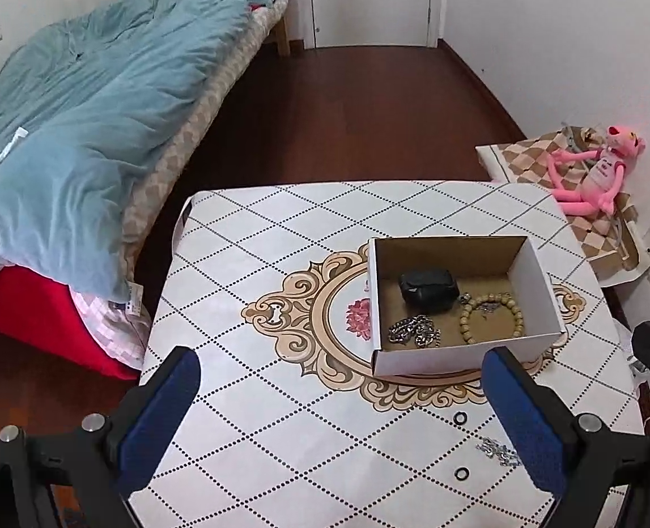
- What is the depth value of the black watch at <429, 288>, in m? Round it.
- 0.33 m
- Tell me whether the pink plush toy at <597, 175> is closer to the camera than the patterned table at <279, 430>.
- no
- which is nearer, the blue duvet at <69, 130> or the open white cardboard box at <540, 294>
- the open white cardboard box
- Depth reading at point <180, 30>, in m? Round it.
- 0.78 m
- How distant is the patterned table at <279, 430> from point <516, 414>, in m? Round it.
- 0.27 m
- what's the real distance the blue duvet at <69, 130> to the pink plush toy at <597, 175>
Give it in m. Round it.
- 1.13 m
